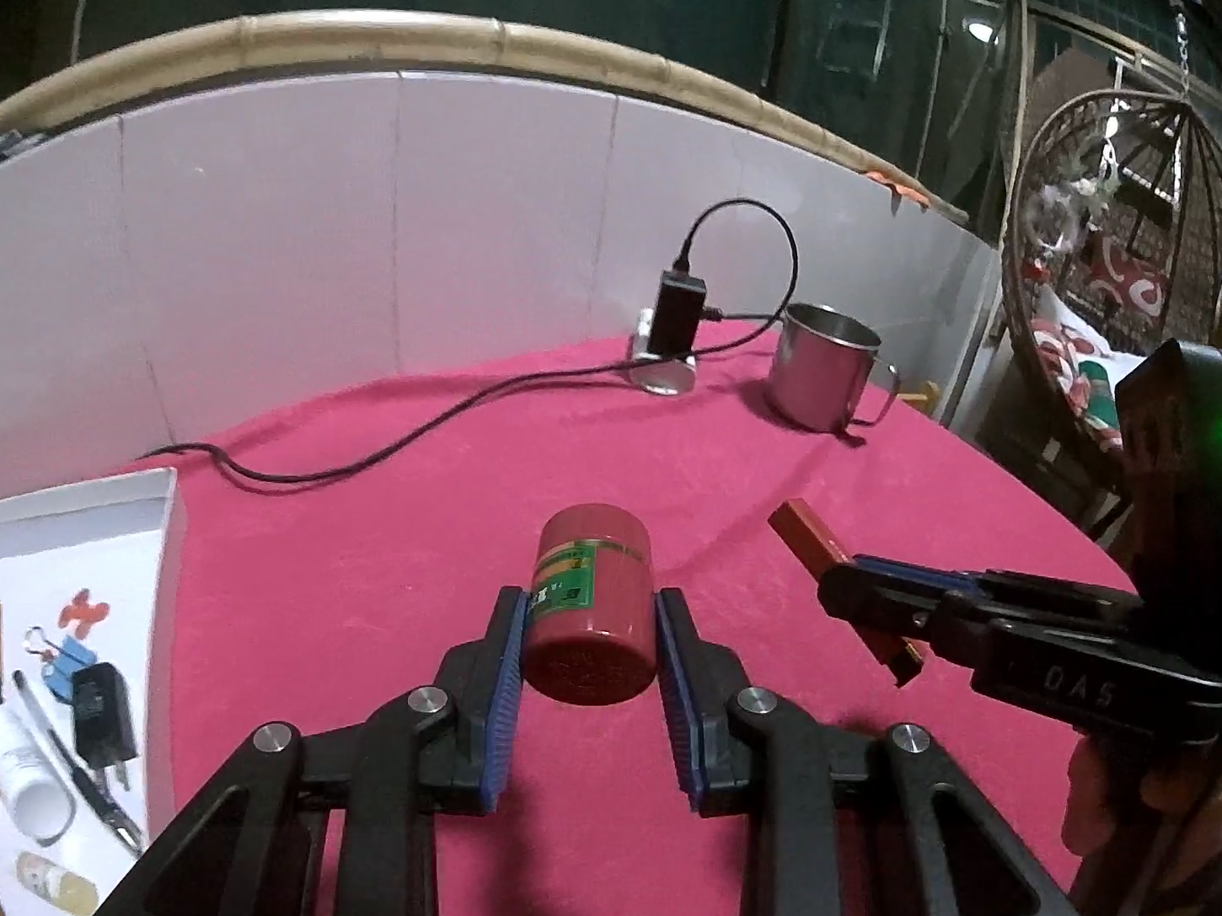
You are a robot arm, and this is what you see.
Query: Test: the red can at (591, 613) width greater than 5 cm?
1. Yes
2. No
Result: 2.
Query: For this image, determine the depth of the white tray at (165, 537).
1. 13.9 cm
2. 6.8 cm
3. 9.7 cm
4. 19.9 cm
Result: 4.
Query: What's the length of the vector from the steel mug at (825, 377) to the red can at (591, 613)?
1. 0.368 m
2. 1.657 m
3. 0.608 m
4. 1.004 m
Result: 1.
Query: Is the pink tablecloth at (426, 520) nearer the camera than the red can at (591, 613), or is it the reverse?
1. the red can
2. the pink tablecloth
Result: 1.
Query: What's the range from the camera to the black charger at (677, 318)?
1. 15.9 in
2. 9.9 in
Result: 1.
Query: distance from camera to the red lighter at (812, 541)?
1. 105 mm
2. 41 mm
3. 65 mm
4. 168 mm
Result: 4.
